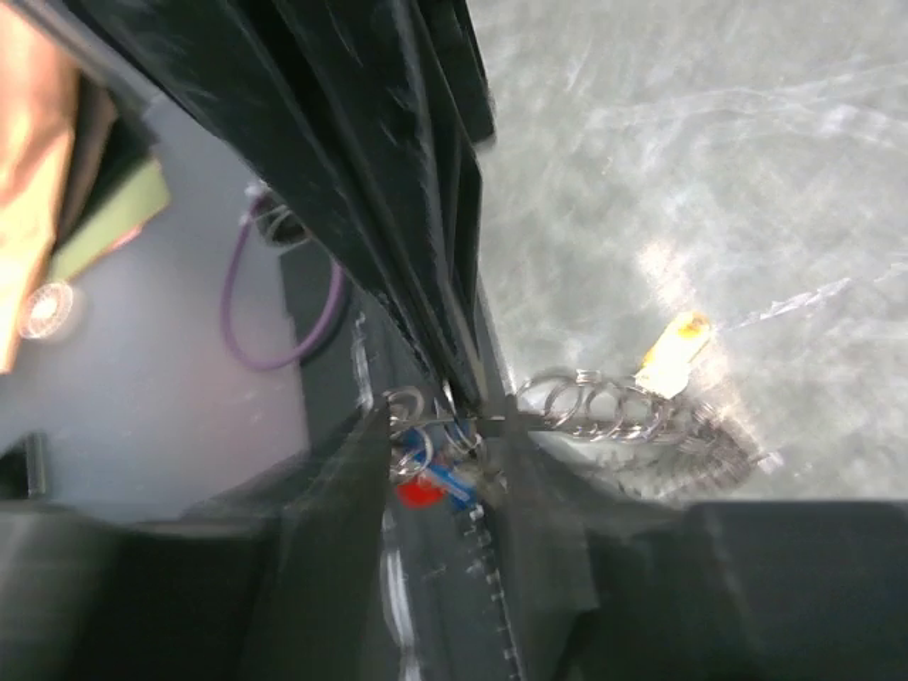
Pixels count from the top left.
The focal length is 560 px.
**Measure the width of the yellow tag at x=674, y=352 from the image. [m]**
Approx. 0.025 m.

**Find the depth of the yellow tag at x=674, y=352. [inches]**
Approx. 13.6 in.

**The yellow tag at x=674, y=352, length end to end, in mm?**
Approx. 59 mm.

